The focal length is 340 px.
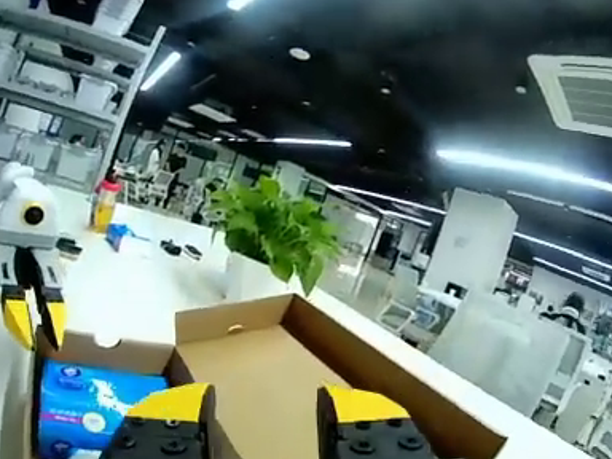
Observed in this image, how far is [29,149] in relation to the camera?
5.818 ft

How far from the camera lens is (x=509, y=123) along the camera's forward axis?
8.878ft

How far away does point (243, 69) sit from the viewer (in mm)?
3862

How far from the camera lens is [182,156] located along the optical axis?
4.91m

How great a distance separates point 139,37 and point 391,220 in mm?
4502

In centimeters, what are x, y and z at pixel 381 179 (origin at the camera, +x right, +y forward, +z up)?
(120.9, 518.9, 78.5)

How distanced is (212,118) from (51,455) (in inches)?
207.62

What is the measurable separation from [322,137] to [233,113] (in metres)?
1.44

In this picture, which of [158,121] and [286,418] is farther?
[158,121]

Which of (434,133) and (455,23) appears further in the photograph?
(434,133)

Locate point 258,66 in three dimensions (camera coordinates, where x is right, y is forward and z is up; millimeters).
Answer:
(-509, 3700, 1982)

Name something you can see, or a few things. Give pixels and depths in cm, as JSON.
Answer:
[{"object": "green potted plant", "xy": [274, 230], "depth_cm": 76.5}]

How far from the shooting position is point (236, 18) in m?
2.77

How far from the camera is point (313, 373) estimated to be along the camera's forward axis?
326 mm

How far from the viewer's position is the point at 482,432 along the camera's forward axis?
204 mm

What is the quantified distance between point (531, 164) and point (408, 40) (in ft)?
6.72

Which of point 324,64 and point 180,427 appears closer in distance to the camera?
point 180,427

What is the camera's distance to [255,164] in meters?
5.19
